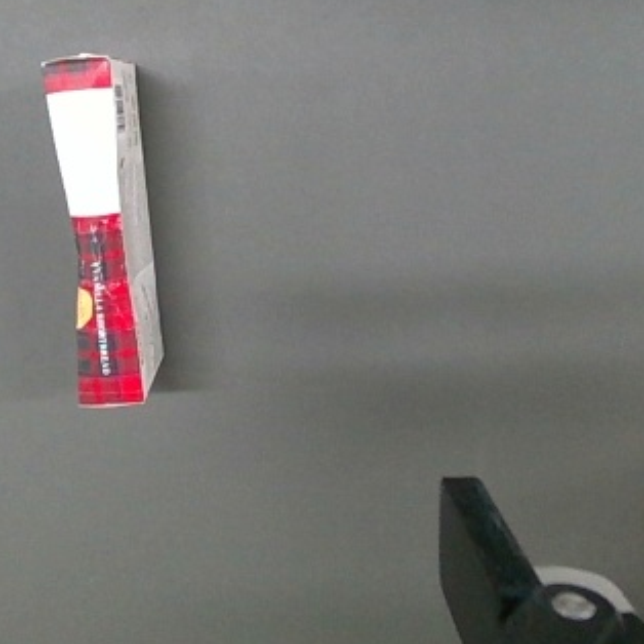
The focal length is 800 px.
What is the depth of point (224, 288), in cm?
54.1
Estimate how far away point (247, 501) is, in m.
0.57
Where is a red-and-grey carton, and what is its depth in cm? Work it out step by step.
Pixel: (105, 232)
Endpoints: (87, 53), (122, 404)
Size in pixels = sqrt((122 - 87)^2 + (404 - 53)^2) = 353 px
Real size: about 21.9 cm
Depth = focal length * real size / size in pixels = 800 * 21.9 / 353 = 49.6 cm
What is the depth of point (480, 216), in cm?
53.1
